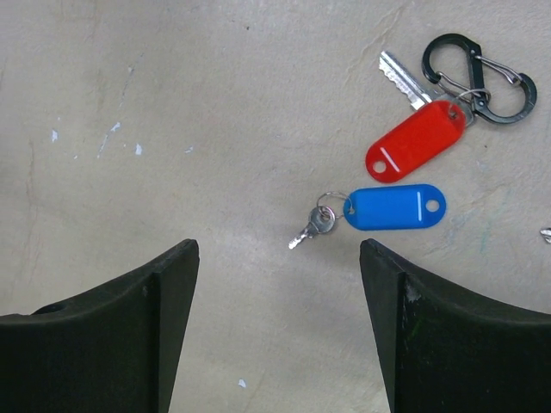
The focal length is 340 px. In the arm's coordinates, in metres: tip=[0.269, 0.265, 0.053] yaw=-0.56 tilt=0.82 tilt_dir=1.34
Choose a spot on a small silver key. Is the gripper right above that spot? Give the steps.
Small silver key: at (312, 229)
Going straight down, the gripper lands at: (303, 230)
Error right in the image ≈ 0.005 m
Error up in the image ≈ 0.001 m
Image right, in the arm's axes = (cos(yaw), sin(yaw)) = (cos(-0.56), sin(-0.56)) = (0.847, -0.531)
Image up, in the arm's axes = (-sin(yaw), cos(yaw)) = (0.531, 0.847)
Move = error right × image right + error up × image up = 0.005 × (0.847, -0.531) + 0.001 × (0.531, 0.847) = (0.005, -0.002) m
New position = tip + move = (0.269, 0.265) + (0.005, -0.002) = (0.274, 0.263) m
Length of the move = √(0.005² + (-0.002)²) = 0.005 m
Lined up (within 0.02 m)? 0.005 < 0.02, so yes
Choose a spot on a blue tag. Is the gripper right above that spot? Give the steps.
Blue tag: at (394, 206)
Going straight down, the gripper lands at: (303, 230)
Error right in the image ≈ 0.048 m
Error up in the image ≈ 0.014 m
Image right, in the arm's axes = (cos(yaw), sin(yaw)) = (cos(-0.56), sin(-0.56)) = (0.847, -0.531)
Image up, in the arm's axes = (-sin(yaw), cos(yaw)) = (0.531, 0.847)
Move = error right × image right + error up × image up = 0.048 × (0.847, -0.531) + 0.014 × (0.531, 0.847) = (0.048, -0.014) m
New position = tip + move = (0.269, 0.265) + (0.048, -0.014) = (0.317, 0.251) m
Length of the move = √(0.048² + (-0.014)²) = 0.050 m
Lined up (within 0.02 m)? 0.050 ≥ 0.02, so no
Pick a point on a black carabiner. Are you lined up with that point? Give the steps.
Black carabiner: at (478, 69)
Going straight down, the gripper lands at: (303, 230)
Error right in the image ≈ 0.080 m
Error up in the image ≈ 0.076 m
Image right, in the arm's axes = (cos(yaw), sin(yaw)) = (cos(-0.56), sin(-0.56)) = (0.847, -0.531)
Image up, in the arm's axes = (-sin(yaw), cos(yaw)) = (0.531, 0.847)
Move = error right × image right + error up × image up = 0.080 × (0.847, -0.531) + 0.076 × (0.531, 0.847) = (0.108, 0.022) m
New position = tip + move = (0.269, 0.265) + (0.108, 0.022) = (0.377, 0.287) m
Length of the move = √(0.108² + 0.022²) = 0.110 m
Lined up (within 0.02 m)? 0.110 ≥ 0.02, so no
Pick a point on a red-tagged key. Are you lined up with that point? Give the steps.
Red-tagged key: at (403, 76)
Going straight down, the gripper lands at: (303, 230)
Error right in the image ≈ 0.050 m
Error up in the image ≈ 0.077 m
Image right, in the arm's axes = (cos(yaw), sin(yaw)) = (cos(-0.56), sin(-0.56)) = (0.847, -0.531)
Image up, in the arm's axes = (-sin(yaw), cos(yaw)) = (0.531, 0.847)
Move = error right × image right + error up × image up = 0.050 × (0.847, -0.531) + 0.077 × (0.531, 0.847) = (0.083, 0.039) m
New position = tip + move = (0.269, 0.265) + (0.083, 0.039) = (0.352, 0.304) m
Length of the move = √(0.083² + 0.039²) = 0.092 m
Lined up (within 0.02 m)? 0.092 ≥ 0.02, so no
